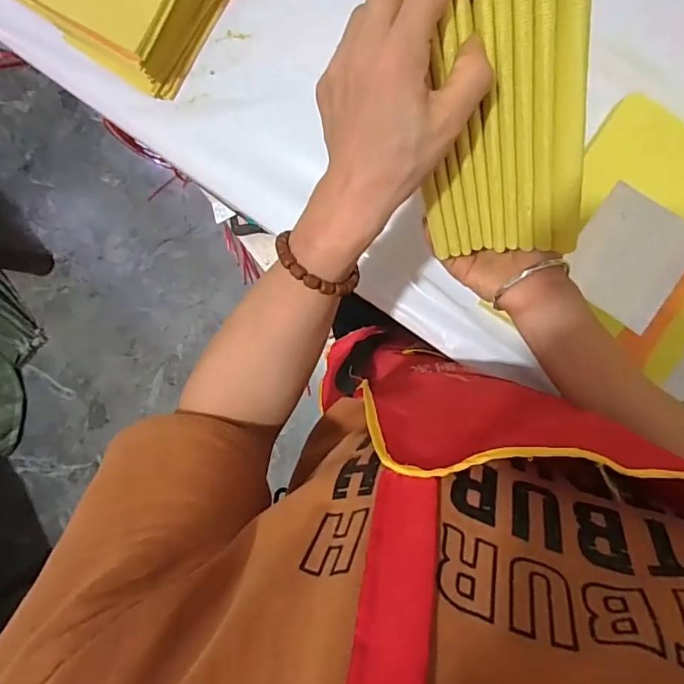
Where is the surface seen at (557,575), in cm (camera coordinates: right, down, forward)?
(8.3, 8.8, 20.1)

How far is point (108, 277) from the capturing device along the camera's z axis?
5.023 ft

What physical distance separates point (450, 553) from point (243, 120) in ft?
1.549

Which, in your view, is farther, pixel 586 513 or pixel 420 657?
pixel 586 513

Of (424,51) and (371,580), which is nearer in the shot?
(371,580)

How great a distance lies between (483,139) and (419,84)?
74mm

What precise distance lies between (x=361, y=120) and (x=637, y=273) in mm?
309

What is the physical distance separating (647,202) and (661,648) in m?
0.366

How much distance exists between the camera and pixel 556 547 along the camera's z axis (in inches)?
8.32

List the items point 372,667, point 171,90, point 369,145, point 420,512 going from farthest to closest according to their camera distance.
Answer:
point 171,90
point 369,145
point 420,512
point 372,667

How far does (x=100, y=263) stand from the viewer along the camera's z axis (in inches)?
60.01

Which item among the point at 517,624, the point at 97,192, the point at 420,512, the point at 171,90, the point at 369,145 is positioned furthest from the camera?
the point at 97,192

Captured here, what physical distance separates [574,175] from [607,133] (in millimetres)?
184

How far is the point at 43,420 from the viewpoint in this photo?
1.578m

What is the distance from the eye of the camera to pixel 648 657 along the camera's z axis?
0.171 metres

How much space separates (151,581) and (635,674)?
16.6cm

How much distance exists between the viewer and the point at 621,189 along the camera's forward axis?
41.9 centimetres

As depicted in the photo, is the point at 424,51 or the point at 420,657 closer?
the point at 420,657

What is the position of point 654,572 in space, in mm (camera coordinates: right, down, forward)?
(122, 88, 204)

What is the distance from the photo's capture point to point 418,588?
0.184 metres

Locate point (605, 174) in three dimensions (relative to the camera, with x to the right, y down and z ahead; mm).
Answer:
(234, -151, 423)

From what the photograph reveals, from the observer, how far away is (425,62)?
22.3 centimetres

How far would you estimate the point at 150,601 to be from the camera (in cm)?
18.7
